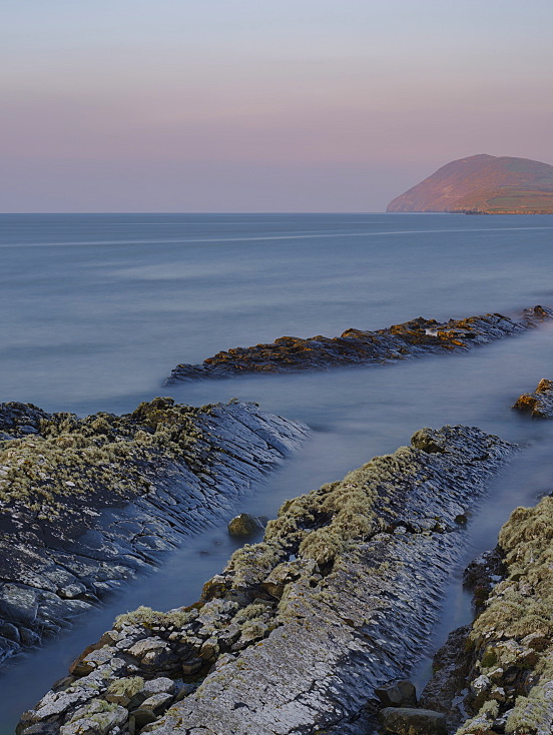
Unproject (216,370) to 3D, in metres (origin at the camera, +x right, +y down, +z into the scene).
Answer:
(-1.87, 0.09, 23.50)

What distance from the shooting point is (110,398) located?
21.1 m

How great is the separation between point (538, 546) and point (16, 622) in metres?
6.38

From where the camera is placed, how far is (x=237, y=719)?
602 cm

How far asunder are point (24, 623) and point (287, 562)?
313 cm

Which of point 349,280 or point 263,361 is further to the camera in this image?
point 349,280

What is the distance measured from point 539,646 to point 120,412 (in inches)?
557

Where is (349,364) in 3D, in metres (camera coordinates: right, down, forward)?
(2.37, -0.06, 24.58)

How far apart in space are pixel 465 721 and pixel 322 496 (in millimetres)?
5284

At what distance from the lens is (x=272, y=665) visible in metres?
6.79

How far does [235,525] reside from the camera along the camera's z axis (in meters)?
11.4

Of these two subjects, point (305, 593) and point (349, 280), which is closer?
point (305, 593)

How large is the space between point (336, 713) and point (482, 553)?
15.6 feet

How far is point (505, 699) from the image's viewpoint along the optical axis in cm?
633

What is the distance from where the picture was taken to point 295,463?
589 inches

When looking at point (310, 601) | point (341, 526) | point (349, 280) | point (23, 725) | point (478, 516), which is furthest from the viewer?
point (349, 280)

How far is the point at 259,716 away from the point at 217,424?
927 centimetres

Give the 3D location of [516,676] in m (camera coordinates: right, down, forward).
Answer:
(2.17, 2.80, 6.69)

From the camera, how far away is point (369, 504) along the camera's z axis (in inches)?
419

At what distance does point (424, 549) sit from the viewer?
398 inches

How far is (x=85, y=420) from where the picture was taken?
15731 millimetres

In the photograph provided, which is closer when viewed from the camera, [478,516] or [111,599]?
[111,599]

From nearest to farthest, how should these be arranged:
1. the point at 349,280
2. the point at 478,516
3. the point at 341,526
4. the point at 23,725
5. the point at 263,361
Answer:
the point at 23,725
the point at 341,526
the point at 478,516
the point at 263,361
the point at 349,280
